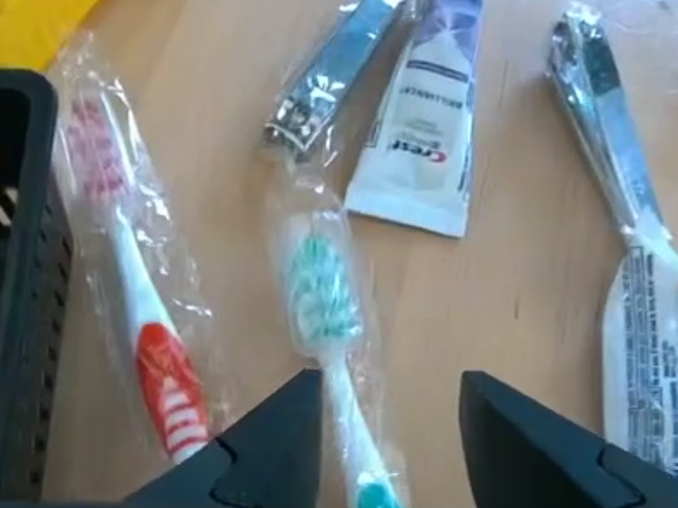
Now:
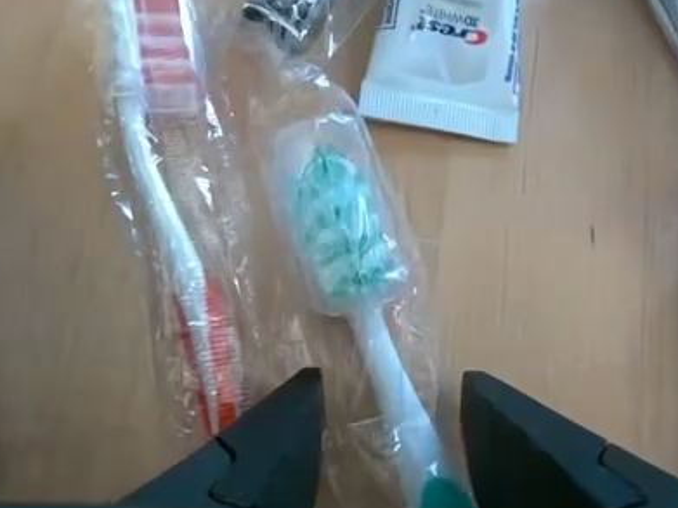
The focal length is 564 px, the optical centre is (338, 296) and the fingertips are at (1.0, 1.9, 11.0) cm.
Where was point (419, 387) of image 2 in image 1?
[367, 417]
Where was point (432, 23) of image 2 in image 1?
[405, 144]
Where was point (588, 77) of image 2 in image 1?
[525, 189]
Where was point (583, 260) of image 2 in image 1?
[508, 331]
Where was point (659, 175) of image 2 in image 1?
[577, 269]
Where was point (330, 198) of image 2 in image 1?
[315, 270]
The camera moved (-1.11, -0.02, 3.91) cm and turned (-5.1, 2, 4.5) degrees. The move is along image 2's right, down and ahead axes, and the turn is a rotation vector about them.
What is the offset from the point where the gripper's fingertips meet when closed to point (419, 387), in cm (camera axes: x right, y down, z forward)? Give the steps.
In image 1: (367, 417)
Lens distortion: small
Corrected for the turn = (367, 417) rotated by (5.1, -2, -4.5) degrees = (354, 363)
Disparity in x = 354 − 419 = -65 px
Pixels from centre = 354 − 338 = 16 px
Depth = (focal length × move right − pixels from centre × move ahead) / disparity = (564 × (-1.11) − 16 × 3.91) / (-65) = (-626.04 − 62.56) / (-65) = -688.6 / (-65) = 10.6 cm
Right of the camera = (x − centre x) × depth / focal length = (419 − 338) × 10.6 / 564 = 1.5 cm
Down from the camera = (y − centre y) × depth / focal length = (387 − 296) × 10.6 / 564 = 1.7 cm
From the fingertips = (right, down, depth) − fingertips = (1.5, 1.7, 10.6) − (1.0, 1.9, 11.0) = (0.5, -0.2, -0.4) cm
Is that point where the fingertips would close? yes
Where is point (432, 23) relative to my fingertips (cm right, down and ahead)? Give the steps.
In image 1: (405, 144)
Lens distortion: small
Corrected for the turn = (405, 144) rotated by (5.1, -2, -4.5) degrees = (372, 85)
Disparity in y = 85 − 23 = 62 px
Pixels from centre = 85 − 296 = -211 px
Depth = (focal length × move down − pixels from centre × move ahead) / disparity = (564 × (-0.02) − (-211) × 3.91) / 62 = (-11.28 − (-825.01)) / 62 = 813.73 / 62 = 13.1 cm
Right of the camera = (x − centre x) × depth / focal length = (432 − 338) × 13.1 / 564 = 2.2 cm
Down from the camera = (y − centre y) × depth / focal length = (23 − 296) × 13.1 / 564 = -6.3 cm
From the fingertips = (right, down, depth) − fingertips = (2.2, -6.3, 13.1) − (1.0, 1.9, 11.0) = (1.2, -8.2, 2.1) cm
Is that point where the fingertips would close? no
